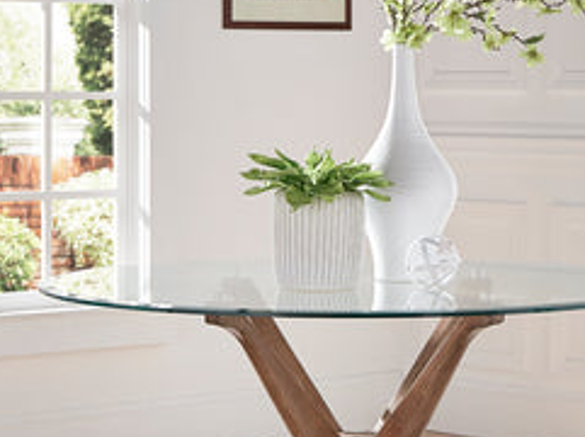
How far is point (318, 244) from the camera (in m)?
3.939
